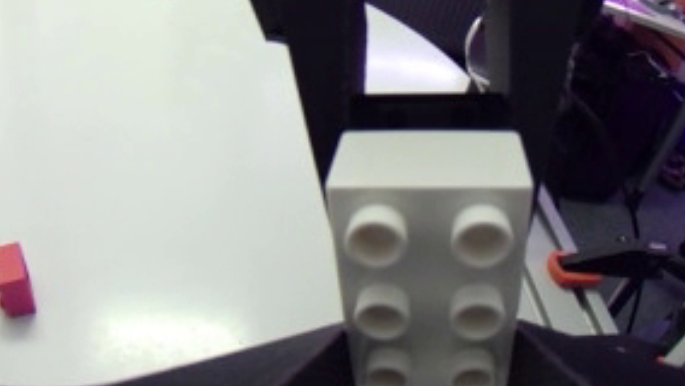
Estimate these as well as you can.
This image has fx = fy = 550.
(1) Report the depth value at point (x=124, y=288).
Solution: It's 0.331 m away.
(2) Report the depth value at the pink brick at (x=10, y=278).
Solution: It's 0.278 m away.
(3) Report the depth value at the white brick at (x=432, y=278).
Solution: It's 0.087 m away.
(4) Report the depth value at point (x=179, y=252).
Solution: It's 0.367 m away.
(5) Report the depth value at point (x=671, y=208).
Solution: It's 1.895 m away.
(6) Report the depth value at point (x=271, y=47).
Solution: It's 0.641 m away.
